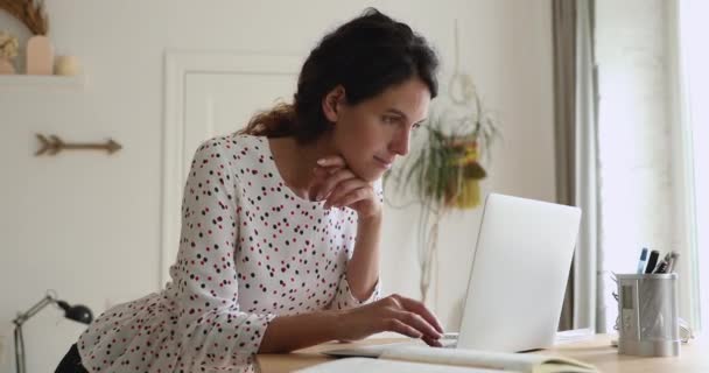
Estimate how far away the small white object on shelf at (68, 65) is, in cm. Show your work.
Opposite edges: (54, 65), (79, 65)
True span across the view ≈ 11.4 cm
Span in pixels = 79 - 54 = 25 px
Focal length ≈ 810 px
Distance = focal length · true span / span in pixels = 810 · 11.4 / 25 = 369.4 cm
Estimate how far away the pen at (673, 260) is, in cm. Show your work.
Opposite edges: (675, 251), (669, 273)
True span across the view ≈ 3.7 cm
Span in pixels = √((675 - 669)² + (273 - 251)²) = 23 px
Distance = focal length · true span / span in pixels = 810 · 3.7 / 23 = 130.3 cm
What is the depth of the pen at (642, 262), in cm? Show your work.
Opposite edges: (645, 247), (640, 273)
True span across the view ≈ 4.6 cm
Span in pixels = √((645 - 640)² + (273 - 247)²) = 26 px
Distance = focal length · true span / span in pixels = 810 · 4.6 / 26 = 143.3 cm
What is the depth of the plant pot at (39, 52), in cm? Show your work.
Opposite edges: (39, 35), (39, 75)
True span across the view ≈ 18.0 cm
Span in pixels = 75 - 35 = 40 px
Distance = focal length · true span / span in pixels = 810 · 18.0 / 40 = 364.5 cm
